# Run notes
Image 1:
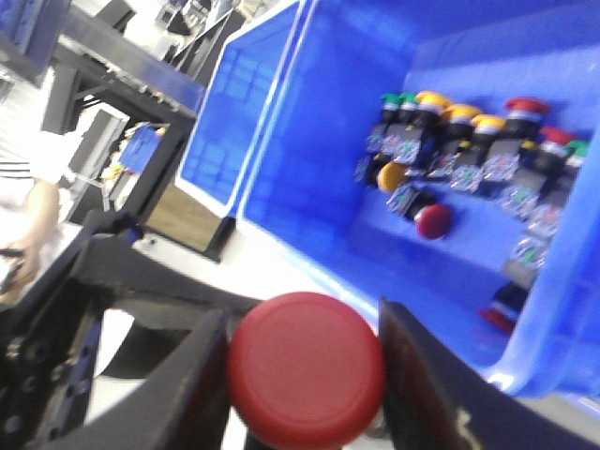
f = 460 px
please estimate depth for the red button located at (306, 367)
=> 0.110 m.
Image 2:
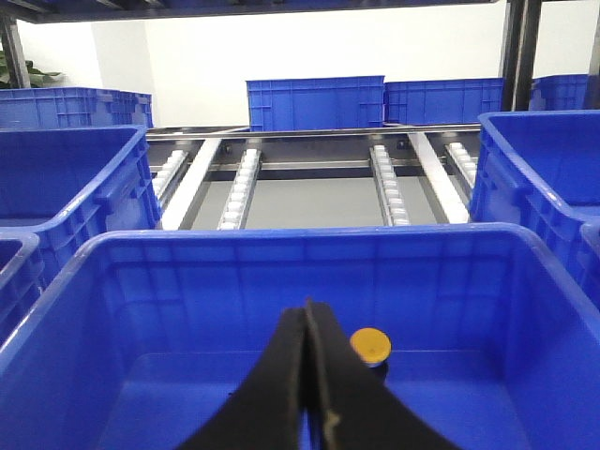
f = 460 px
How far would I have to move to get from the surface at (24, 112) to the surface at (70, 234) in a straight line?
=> 1.141 m.
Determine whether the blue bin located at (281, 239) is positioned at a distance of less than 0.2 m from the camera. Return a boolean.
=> False
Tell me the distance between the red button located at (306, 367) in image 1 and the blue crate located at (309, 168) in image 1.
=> 0.498 m.
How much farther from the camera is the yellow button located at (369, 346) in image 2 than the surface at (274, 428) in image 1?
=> 0.331 m.
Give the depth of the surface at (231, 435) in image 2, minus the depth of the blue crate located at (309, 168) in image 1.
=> -0.534 m.
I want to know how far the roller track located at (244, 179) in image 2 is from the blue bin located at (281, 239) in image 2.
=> 0.526 m.
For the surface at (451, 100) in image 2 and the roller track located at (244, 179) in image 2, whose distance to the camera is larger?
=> The surface at (451, 100) in image 2.
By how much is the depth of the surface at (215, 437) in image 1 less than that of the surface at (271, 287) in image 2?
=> 0.391 m.
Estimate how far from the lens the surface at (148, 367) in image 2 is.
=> 0.518 m.
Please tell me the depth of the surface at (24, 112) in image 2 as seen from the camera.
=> 1.438 m.
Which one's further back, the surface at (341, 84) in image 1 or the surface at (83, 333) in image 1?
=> The surface at (341, 84) in image 1.
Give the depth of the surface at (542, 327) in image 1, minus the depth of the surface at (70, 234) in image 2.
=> -0.318 m.
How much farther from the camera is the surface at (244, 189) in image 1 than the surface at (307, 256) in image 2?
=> 0.157 m.
